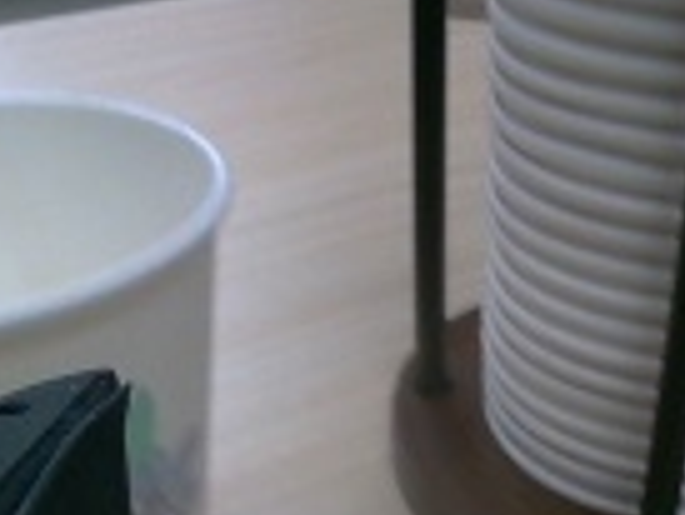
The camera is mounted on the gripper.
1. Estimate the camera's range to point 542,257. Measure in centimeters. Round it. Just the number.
18
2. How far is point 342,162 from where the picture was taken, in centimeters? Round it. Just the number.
36
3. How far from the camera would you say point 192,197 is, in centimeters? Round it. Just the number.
16
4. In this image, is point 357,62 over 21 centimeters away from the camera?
Yes
